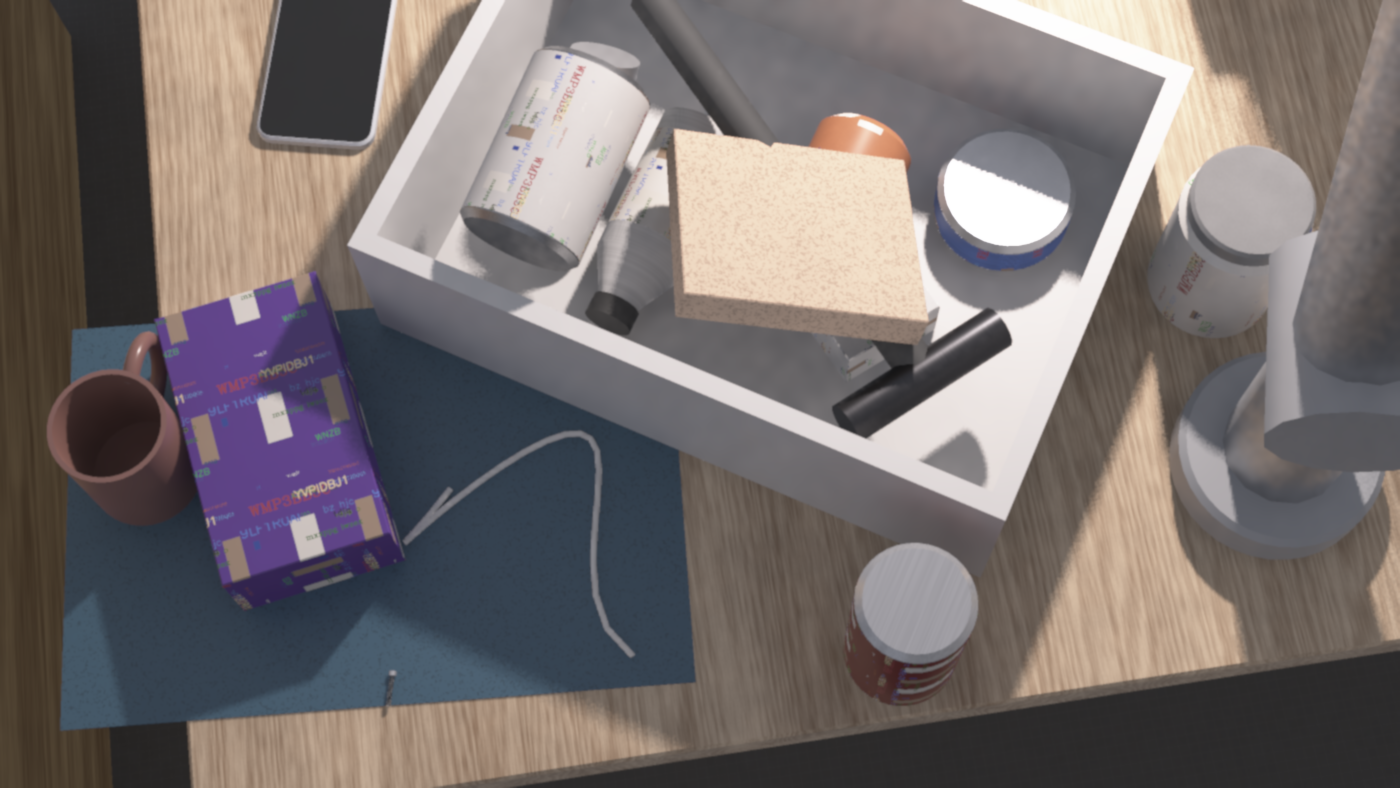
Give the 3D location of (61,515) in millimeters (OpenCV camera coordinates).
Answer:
(-554, 105, 1813)

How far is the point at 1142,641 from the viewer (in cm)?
122.6

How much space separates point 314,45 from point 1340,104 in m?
0.663

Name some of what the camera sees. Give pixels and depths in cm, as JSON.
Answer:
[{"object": "can", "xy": [1004, 199], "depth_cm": 128.1}, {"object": "jar", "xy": [1228, 239], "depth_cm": 117.8}]

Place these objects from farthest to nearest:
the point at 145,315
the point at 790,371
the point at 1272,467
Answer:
the point at 145,315 > the point at 790,371 > the point at 1272,467

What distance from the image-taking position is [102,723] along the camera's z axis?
3.994ft

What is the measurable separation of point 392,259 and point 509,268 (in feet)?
0.446

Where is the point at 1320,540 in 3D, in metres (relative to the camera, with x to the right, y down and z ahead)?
(0.360, 0.085, 1.212)

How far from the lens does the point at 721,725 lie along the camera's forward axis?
1.213 m

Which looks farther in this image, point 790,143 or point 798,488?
point 790,143

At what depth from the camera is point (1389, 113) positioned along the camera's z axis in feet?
2.637

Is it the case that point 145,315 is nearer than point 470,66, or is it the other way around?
point 470,66

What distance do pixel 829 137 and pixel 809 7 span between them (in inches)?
3.92

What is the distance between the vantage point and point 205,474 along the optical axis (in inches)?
47.45

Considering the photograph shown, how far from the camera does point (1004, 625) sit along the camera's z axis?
1.230 metres

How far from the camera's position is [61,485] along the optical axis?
1827 mm

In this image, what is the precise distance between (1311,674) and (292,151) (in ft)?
3.425

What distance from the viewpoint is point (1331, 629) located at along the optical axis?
4.024 ft
